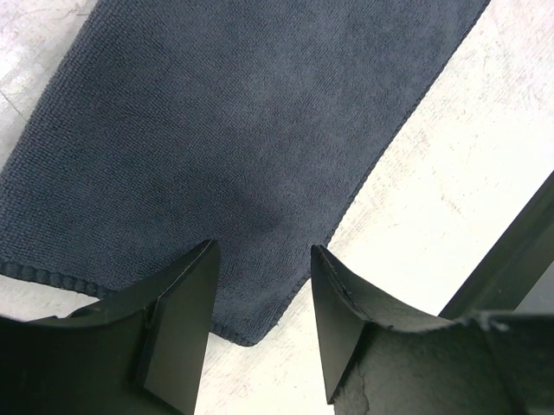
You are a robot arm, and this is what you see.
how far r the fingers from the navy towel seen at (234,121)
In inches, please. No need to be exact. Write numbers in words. Two inches.
